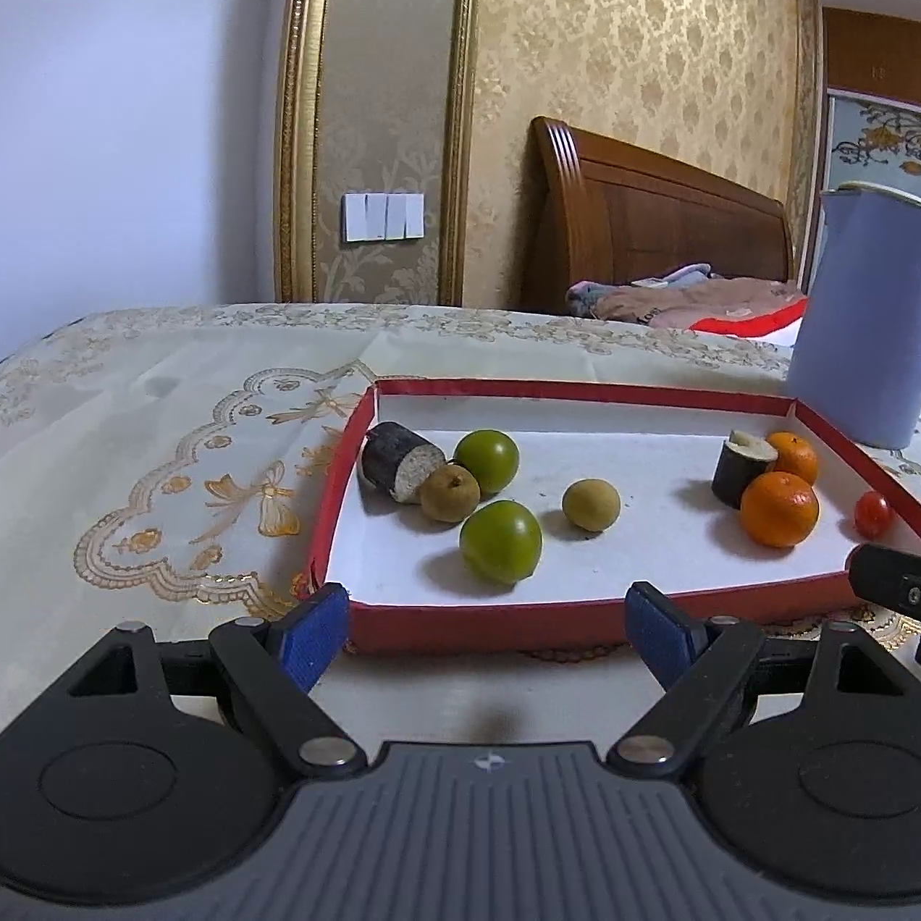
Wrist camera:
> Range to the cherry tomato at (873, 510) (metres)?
0.265 m
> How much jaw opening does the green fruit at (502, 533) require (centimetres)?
3.4 cm
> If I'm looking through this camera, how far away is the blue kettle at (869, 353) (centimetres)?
38.2 cm
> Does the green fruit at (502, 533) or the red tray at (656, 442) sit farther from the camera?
the red tray
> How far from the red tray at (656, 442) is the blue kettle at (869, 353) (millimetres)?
235 mm
